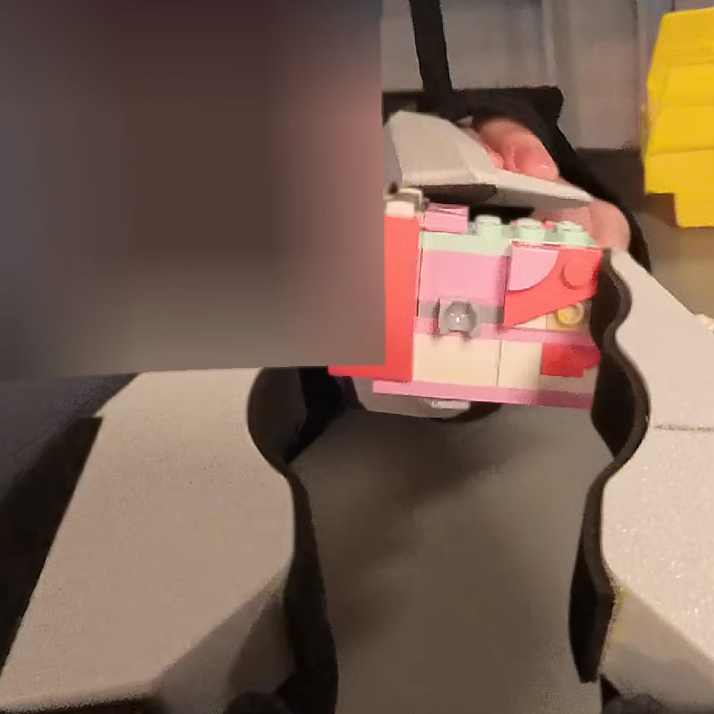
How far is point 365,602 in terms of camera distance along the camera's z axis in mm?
236

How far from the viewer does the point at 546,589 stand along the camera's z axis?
221 millimetres

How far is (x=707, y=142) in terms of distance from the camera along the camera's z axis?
1.260 ft

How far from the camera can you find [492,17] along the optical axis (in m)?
3.051

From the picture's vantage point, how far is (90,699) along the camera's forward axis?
67mm
